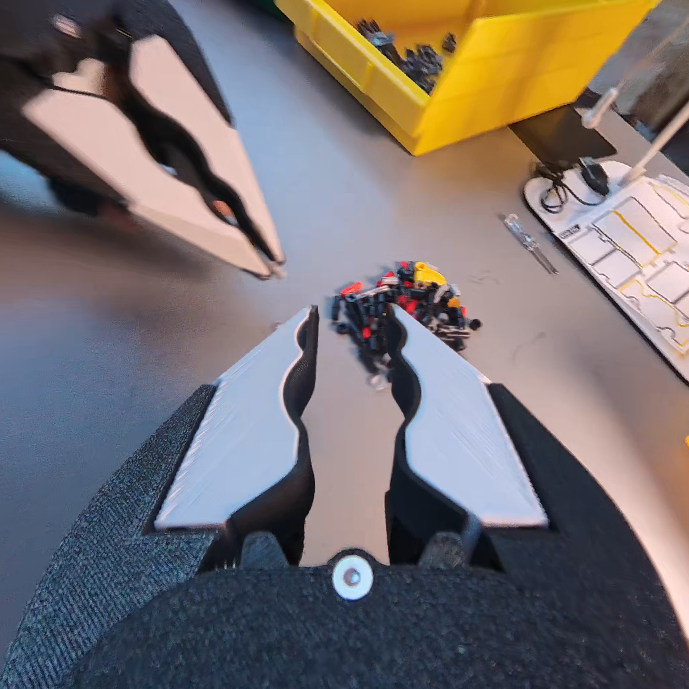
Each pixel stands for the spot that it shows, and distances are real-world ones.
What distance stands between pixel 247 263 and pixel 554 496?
0.519 feet

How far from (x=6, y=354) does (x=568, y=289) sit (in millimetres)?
353

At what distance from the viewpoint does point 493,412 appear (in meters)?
0.084

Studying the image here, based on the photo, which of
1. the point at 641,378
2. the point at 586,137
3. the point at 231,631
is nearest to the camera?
the point at 231,631

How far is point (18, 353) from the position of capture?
184mm

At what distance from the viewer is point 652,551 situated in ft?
0.622

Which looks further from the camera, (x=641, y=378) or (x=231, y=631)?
(x=641, y=378)

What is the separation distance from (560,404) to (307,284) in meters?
0.179

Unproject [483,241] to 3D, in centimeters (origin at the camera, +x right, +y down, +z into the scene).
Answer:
(11.0, -8.1, 27.9)

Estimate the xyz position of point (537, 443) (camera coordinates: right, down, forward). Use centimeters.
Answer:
(4.2, 2.1, 7.6)

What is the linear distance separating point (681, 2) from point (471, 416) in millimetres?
4403

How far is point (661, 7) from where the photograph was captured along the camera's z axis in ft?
8.817

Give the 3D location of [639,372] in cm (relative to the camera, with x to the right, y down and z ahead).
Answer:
(20.9, 1.9, 24.6)

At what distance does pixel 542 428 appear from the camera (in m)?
0.079

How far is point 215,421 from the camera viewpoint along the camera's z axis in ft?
0.272

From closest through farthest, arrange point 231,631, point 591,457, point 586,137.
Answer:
1. point 231,631
2. point 591,457
3. point 586,137

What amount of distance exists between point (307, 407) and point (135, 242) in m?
0.148

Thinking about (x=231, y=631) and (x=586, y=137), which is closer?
(x=231, y=631)

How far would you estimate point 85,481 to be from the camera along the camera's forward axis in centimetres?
16.4

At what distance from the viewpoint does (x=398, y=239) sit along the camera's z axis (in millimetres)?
265

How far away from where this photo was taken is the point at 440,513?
6.7cm

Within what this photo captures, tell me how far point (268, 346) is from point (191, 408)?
0.030 metres

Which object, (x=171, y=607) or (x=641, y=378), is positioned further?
(x=641, y=378)
